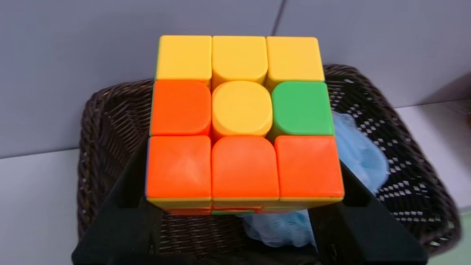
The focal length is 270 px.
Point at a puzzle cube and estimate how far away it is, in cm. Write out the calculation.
Location: (185, 50)
Opposite edges: (158, 56), (211, 61)
Size in the image = √((211 - 158)² + (61 - 56)²) = 53 px
Real size ≈ 1.8 cm
Distance = focal length · real size / size in the image = 270 · 1.8 / 53 = 9.2 cm
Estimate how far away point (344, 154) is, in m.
0.206
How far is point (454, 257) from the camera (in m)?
0.291
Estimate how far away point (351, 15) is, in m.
0.250
